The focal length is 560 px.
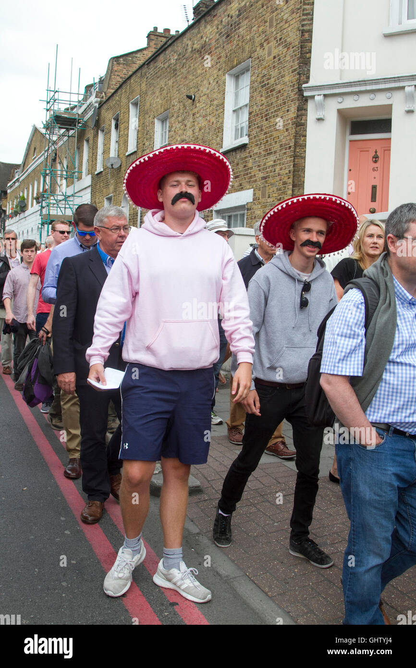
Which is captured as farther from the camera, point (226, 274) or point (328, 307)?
point (328, 307)

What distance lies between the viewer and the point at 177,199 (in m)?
2.94

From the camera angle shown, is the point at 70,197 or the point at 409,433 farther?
the point at 70,197

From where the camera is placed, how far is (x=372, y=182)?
9.30 metres

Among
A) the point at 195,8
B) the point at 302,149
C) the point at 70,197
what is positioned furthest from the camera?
the point at 70,197

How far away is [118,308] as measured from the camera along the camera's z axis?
2891 millimetres

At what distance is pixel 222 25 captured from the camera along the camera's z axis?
39.2ft

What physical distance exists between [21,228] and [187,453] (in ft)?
137

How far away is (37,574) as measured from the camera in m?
3.25

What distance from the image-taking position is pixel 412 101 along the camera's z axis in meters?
8.41

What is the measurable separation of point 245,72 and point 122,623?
11247 millimetres

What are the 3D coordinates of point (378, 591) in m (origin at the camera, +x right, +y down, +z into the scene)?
(0.71, 1.07, 2.31)

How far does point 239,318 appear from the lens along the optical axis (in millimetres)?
3027

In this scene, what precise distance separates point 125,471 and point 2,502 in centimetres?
186

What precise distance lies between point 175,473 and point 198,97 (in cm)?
1203

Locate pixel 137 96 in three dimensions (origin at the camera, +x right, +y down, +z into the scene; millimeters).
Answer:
(-2176, -7331, 17188)

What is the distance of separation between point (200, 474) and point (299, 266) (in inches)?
89.0

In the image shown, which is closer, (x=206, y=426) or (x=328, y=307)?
(x=206, y=426)

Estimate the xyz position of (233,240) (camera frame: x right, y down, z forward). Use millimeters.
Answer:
(445, -1655, 9797)

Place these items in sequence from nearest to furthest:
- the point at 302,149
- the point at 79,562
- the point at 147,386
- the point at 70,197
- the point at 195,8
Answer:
the point at 147,386 → the point at 79,562 → the point at 302,149 → the point at 195,8 → the point at 70,197

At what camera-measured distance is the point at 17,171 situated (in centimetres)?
5506

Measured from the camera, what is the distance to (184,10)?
16594 millimetres

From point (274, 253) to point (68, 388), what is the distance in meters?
2.69
